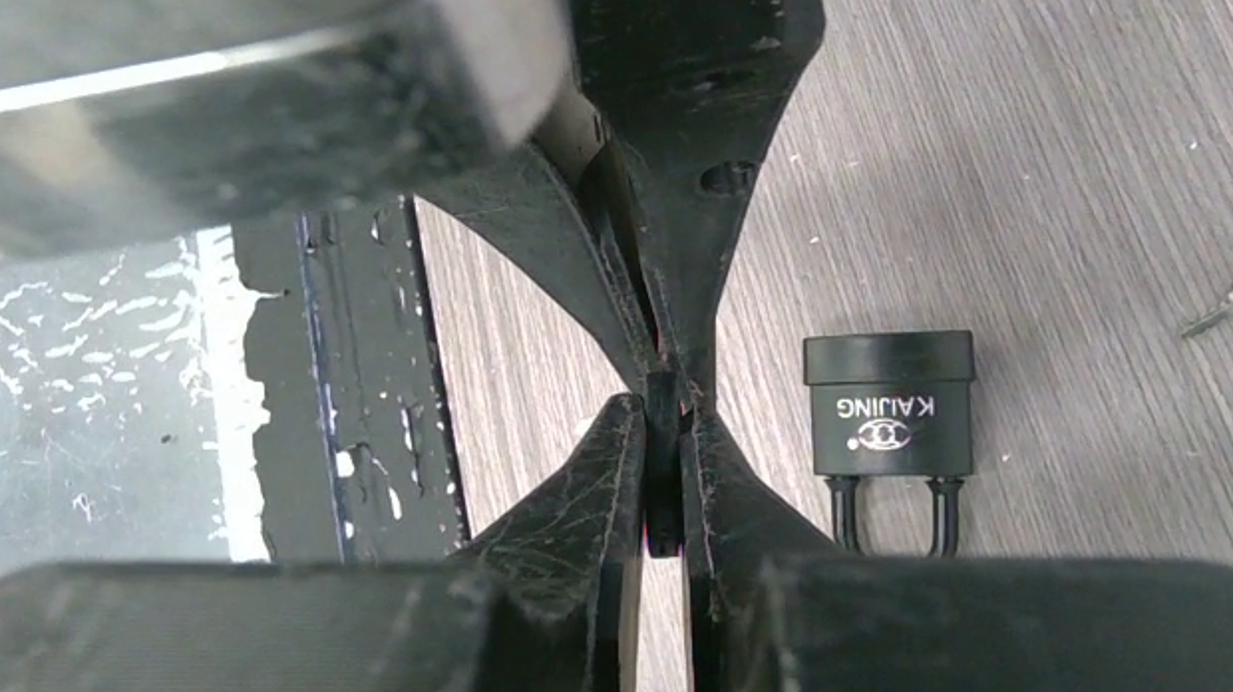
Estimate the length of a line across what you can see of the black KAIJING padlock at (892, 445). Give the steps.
Physical size ≈ 5.1 cm
Opposite edges: (814, 448), (971, 442)
Size in pixels = √((971 - 814)² + (448 - 442)²) = 157 px
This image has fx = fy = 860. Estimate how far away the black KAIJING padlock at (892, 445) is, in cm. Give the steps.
Depth = focal length × physical size / size in pixels = 860 × 5.1 / 157 = 27.9 cm
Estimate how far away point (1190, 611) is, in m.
0.033
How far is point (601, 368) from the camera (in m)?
0.354
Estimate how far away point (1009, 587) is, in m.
0.034
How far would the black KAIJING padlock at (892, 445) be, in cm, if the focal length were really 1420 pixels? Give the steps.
Depth = focal length × physical size / size in pixels = 1420 × 5.1 / 157 = 46.1 cm
